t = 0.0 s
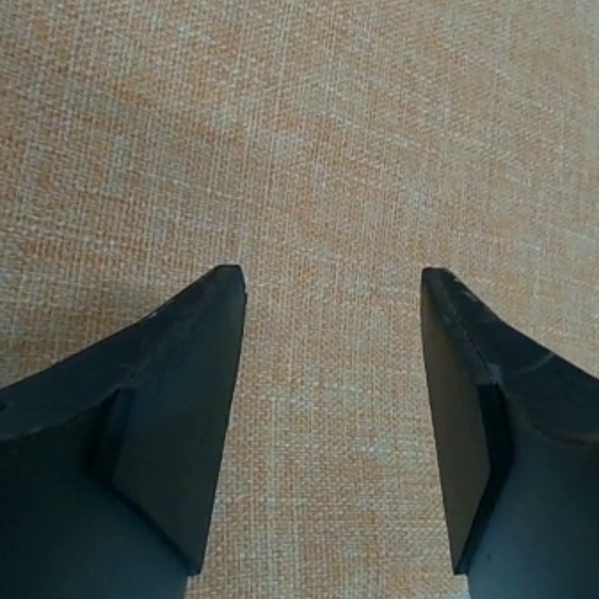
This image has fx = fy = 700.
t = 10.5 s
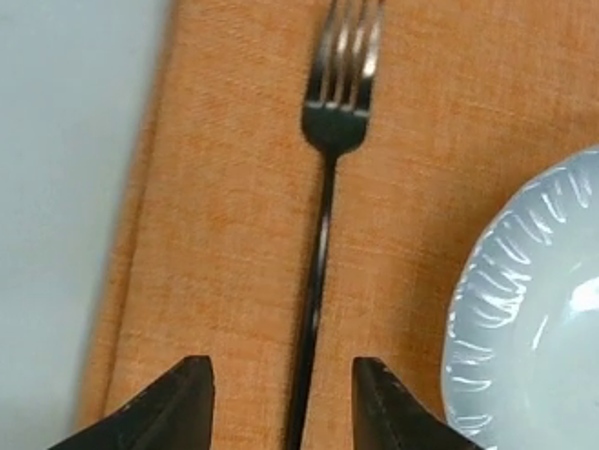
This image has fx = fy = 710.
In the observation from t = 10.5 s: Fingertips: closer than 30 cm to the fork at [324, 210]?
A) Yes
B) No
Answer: A
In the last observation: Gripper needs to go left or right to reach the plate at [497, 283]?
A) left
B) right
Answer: B
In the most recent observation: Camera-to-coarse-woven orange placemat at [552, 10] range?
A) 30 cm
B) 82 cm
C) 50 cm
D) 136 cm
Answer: A
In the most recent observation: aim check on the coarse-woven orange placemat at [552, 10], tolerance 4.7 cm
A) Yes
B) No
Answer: B
